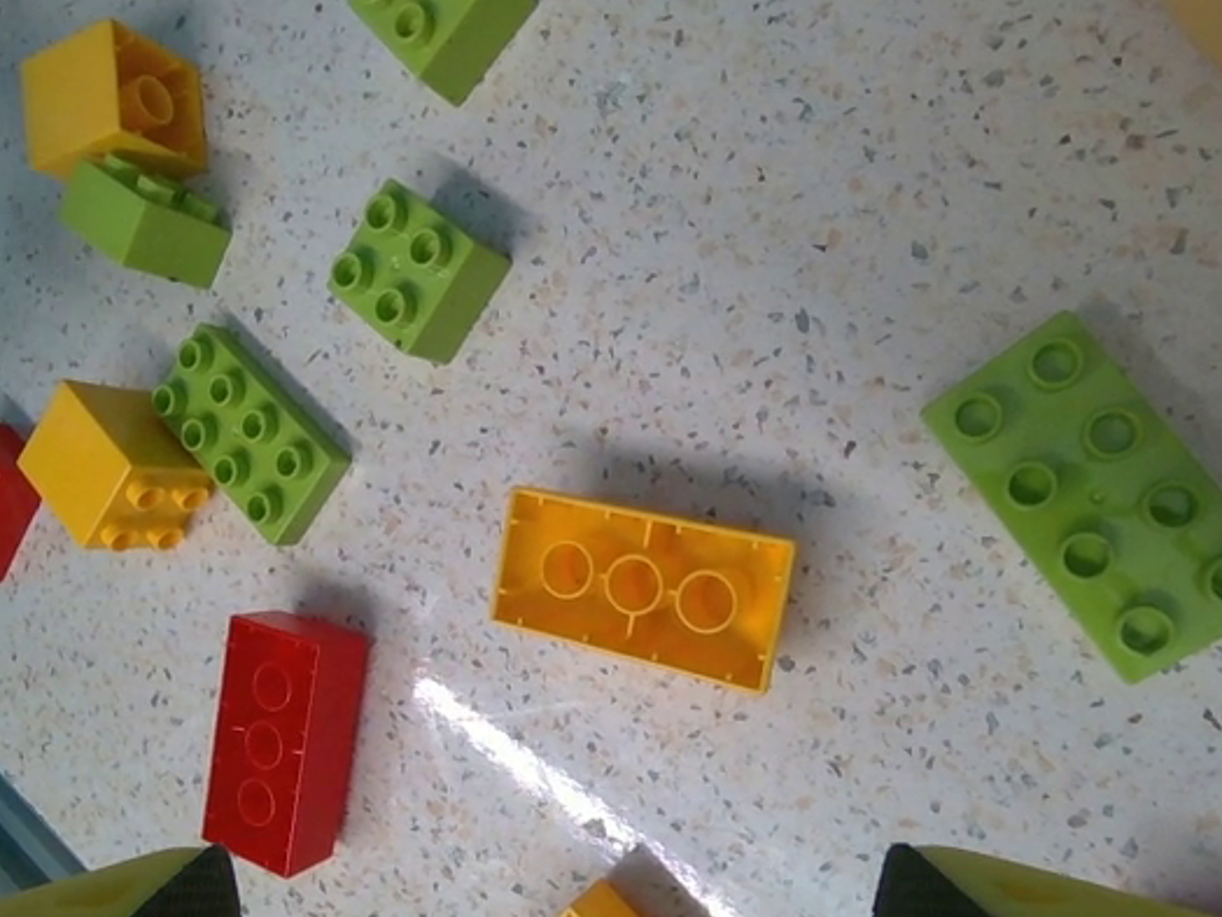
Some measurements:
Determine whether the orange lego at pixel (670,591) is narrower than 6.4 cm.
Options: Yes | No
=> Yes
I'd like the distance from the camera to the red lego at pixel (297,670).
Options: 123.8 cm | 23.5 cm | 40.9 cm | 71.1 cm
=> 23.5 cm
In this image, is the red lego at pixel (297,670) narrower than 9 cm?
Options: No | Yes
=> Yes
What depth does the camera see the orange lego at pixel (670,591) at?
Options: 36.5 cm | 69.0 cm | 19.3 cm
=> 19.3 cm
How long is the orange lego at pixel (670,591) physically?
Options: 21.8 cm | 6.3 cm | 11.7 cm
=> 6.3 cm
What's the real length of the red lego at pixel (297,670), longest dimension?
Options: 0.9 cm | 3.4 cm | 6.6 cm | 1.7 cm
=> 6.6 cm
Depth of the small green brick at pixel (1094,486) from the viewer?
Options: 34.8 cm | 7.8 cm | 16.5 cm | 73.3 cm
=> 16.5 cm
